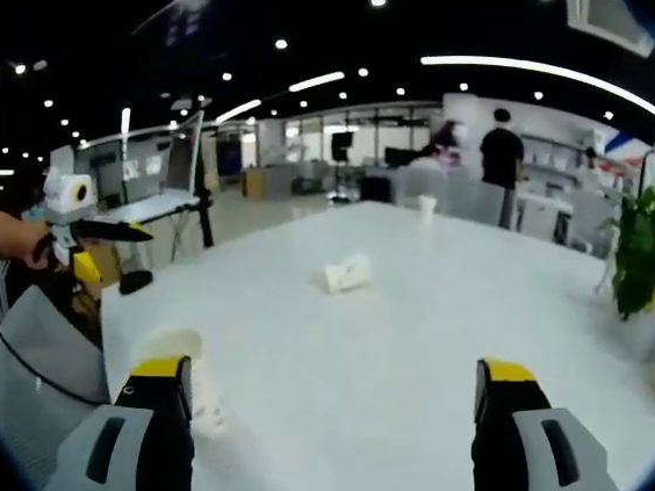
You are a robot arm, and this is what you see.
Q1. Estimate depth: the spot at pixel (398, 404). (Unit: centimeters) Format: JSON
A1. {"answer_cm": 22.0}

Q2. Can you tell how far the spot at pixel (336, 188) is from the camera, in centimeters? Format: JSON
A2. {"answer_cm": 547.2}

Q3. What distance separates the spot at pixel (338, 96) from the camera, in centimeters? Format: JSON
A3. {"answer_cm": 524.3}

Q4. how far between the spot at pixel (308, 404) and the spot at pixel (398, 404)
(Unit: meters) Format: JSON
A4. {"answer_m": 0.100}

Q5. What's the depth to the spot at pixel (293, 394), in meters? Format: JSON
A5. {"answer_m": 0.240}

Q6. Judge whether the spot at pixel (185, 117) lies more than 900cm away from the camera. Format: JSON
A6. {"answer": false}

